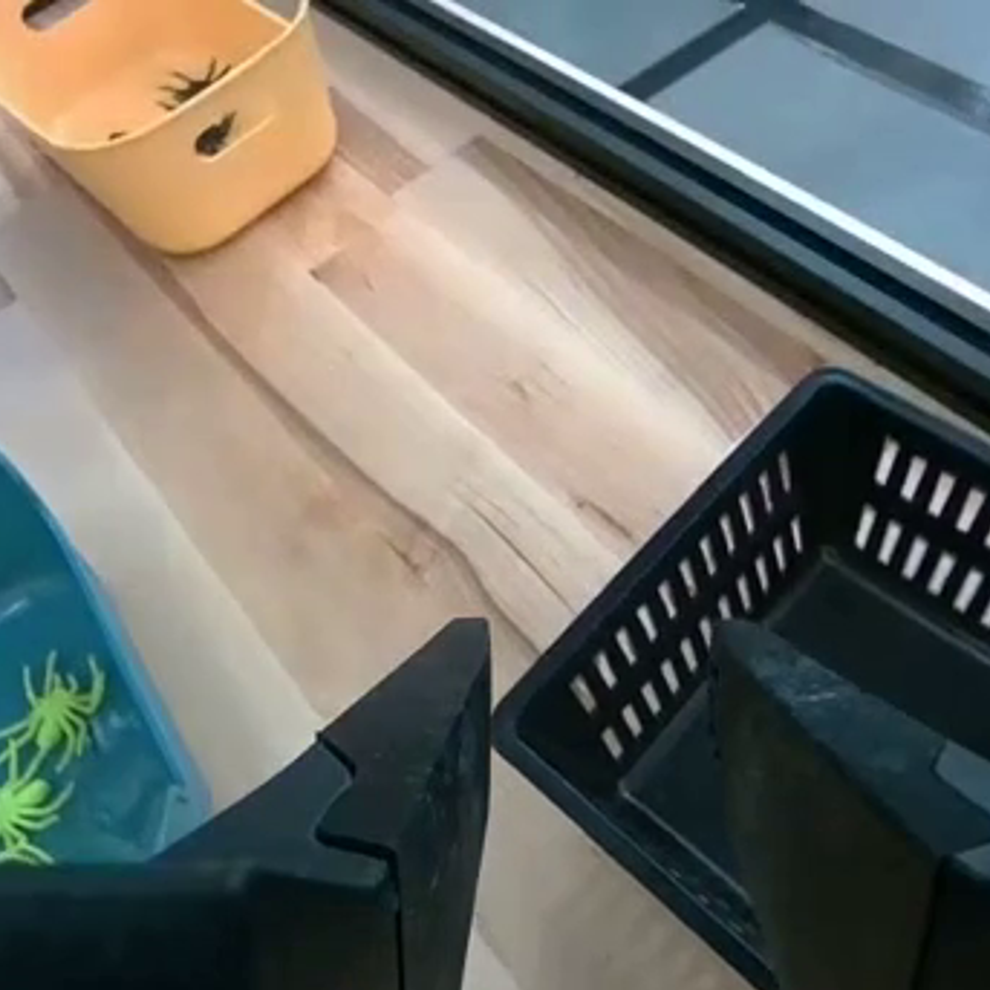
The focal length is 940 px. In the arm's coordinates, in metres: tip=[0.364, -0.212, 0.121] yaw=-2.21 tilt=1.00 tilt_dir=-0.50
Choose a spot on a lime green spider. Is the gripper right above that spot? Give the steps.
Lime green spider: pixel (59, 723)
Where the gripper would land: (674, 850)
Offset right in the image ≈ -0.163 m
Offset up in the image ≈ 0.052 m
Image right, in the arm's axes = (cos(yaw), sin(yaw)) = (cos(-2.21), sin(-2.21)) = (-0.597, -0.803)
Image up, in the arm's axes = (-sin(yaw), cos(yaw)) = (0.803, -0.597)
Move = offset right × image right + offset up × image up = -0.163 × (-0.597, -0.803) + 0.052 × (0.803, -0.597) = (0.139, 0.100) m
New position = tip + move = (0.364, -0.212) + (0.139, 0.100) = (0.503, -0.112) m
Length of the move = √(0.139² + 0.100²) = 0.171 m
Lined up (within 0.02 m)? 0.171 ≥ 0.02, so no
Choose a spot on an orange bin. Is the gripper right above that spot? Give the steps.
Orange bin: pixel (137, 96)
Where the gripper would land: (674, 850)
Offset right in the image ≈ -0.206 m
Offset up in the image ≈ 0.335 m
Image right, in the arm's axes = (cos(yaw), sin(yaw)) = (cos(-2.21), sin(-2.21)) = (-0.597, -0.803)
Image up, in the arm's axes = (-sin(yaw), cos(yaw)) = (0.803, -0.597)
Move = offset right × image right + offset up × image up = -0.206 × (-0.597, -0.803) + 0.335 × (0.803, -0.597) = (0.392, -0.035) m
New position = tip + move = (0.364, -0.212) + (0.392, -0.035) = (0.756, -0.247) m
Length of the move = √(0.392² + (-0.035)²) = 0.394 m
Lined up (within 0.02 m)? 0.394 ≥ 0.02, so no
